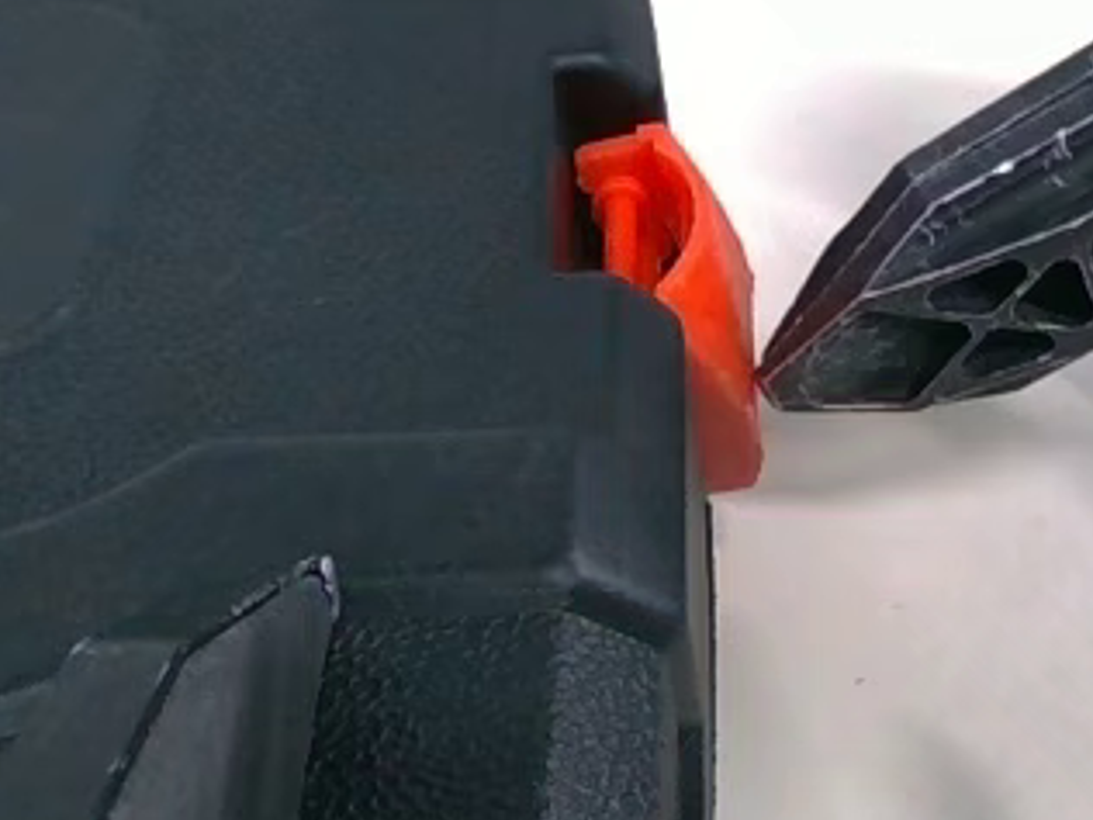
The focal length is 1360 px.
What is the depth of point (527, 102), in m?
0.149
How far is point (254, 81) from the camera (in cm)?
15.0
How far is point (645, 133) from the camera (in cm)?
15.3
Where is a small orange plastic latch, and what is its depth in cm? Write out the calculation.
Pixel: (665, 230)
Opposite edges: (619, 138), (760, 439)
Apparent size = sqrt((760 - 619)^2 + (439 - 138)^2) = 332 px
Physical size ≈ 3.9 cm
Depth = focal length * physical size / apparent size = 1360 * 3.9 / 332 = 16.0 cm
